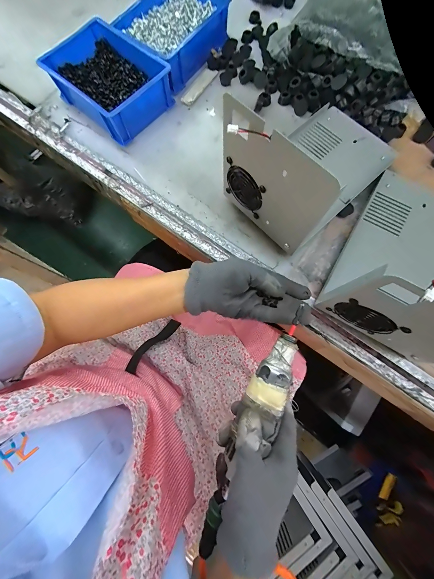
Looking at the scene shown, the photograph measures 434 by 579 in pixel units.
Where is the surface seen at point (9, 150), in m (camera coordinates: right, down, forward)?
(-1.200, -0.806, 1.354)

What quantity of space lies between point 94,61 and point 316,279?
0.584 metres

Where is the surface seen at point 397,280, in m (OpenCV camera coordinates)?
(0.147, -0.007, 0.191)

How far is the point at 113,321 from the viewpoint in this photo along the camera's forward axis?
29.3 cm

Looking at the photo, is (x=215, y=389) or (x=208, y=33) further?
(x=208, y=33)

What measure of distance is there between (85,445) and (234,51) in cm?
69.7

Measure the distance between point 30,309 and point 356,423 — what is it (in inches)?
26.41

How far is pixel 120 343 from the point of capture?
16.60 inches

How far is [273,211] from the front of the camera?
323mm

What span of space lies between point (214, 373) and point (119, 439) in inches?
8.84

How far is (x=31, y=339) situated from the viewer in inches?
9.33

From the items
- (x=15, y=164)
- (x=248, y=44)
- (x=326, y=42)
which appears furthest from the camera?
(x=15, y=164)

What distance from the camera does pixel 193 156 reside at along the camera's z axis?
16.93 inches

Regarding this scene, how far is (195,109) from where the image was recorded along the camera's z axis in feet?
1.498

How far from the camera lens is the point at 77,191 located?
3.799 ft

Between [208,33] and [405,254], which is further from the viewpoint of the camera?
[208,33]

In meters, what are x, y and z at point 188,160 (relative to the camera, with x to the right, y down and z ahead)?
(-0.052, -0.235, 0.427)

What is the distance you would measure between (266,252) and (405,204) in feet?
0.776

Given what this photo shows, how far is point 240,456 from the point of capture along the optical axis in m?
0.219

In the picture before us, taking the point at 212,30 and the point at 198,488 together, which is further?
the point at 212,30

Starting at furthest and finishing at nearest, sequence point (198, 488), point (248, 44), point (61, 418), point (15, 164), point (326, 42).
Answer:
point (15, 164) > point (248, 44) > point (326, 42) > point (198, 488) > point (61, 418)

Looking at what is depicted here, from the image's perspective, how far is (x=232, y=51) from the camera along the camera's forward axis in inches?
18.99

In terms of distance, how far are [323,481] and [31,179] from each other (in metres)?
1.539
